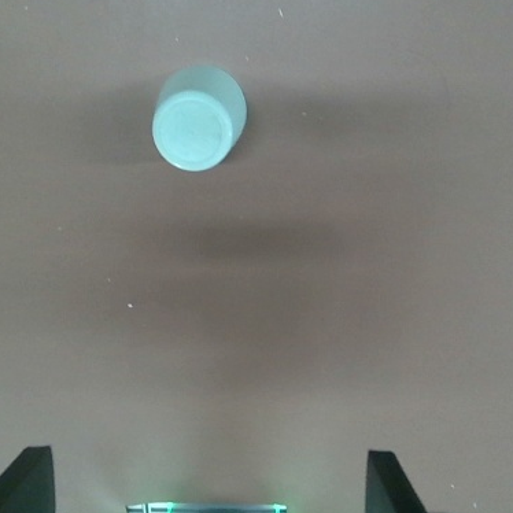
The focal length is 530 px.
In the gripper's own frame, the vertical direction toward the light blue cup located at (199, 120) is up.
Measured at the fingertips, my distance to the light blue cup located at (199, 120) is 10.3 inches.
